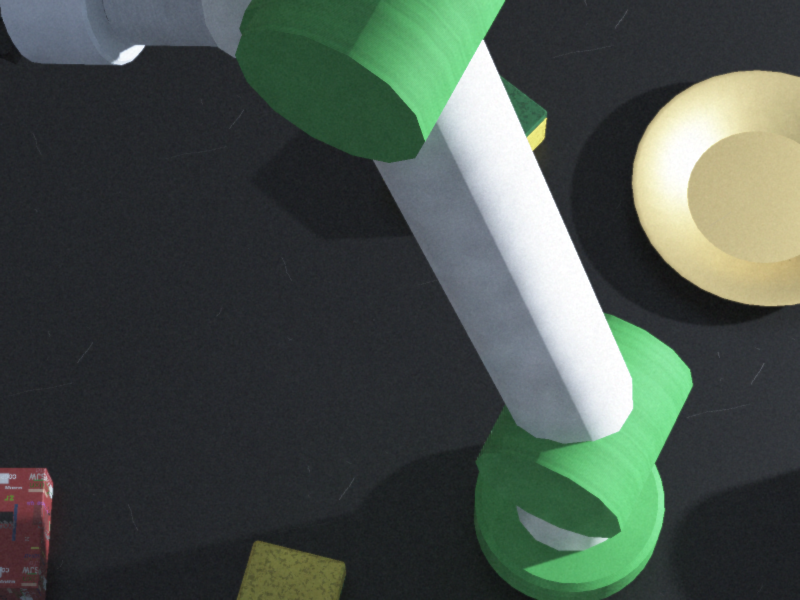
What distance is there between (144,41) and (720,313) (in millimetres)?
483

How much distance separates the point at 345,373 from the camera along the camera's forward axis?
136.9 centimetres

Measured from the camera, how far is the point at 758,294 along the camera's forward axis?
1369mm

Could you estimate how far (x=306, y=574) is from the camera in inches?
50.89

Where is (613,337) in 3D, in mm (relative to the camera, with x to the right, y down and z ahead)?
(111, 19, 1159)

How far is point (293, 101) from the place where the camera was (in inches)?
35.35

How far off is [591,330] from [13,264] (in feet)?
1.528

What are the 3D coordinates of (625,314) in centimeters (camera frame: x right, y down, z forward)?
(14.0, 0.9, 138.3)

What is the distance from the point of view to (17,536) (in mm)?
1298

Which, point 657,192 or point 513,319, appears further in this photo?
point 657,192

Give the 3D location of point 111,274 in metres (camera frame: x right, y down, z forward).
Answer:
(-0.181, -0.016, 1.396)

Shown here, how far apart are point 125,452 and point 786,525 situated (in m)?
0.399

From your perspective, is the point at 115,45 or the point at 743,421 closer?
the point at 115,45

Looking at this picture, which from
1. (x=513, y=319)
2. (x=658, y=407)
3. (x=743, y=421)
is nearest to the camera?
(x=513, y=319)

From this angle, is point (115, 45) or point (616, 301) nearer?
point (115, 45)

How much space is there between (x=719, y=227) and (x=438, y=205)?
1.582 ft

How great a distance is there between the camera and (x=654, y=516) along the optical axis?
4.246ft

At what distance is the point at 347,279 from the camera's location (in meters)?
1.394

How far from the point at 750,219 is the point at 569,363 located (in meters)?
0.363

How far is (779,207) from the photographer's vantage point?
1.407 meters

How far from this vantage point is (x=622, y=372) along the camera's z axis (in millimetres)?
1132

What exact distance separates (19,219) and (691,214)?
0.425m

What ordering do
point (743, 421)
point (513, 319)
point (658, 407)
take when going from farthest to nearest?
1. point (743, 421)
2. point (658, 407)
3. point (513, 319)
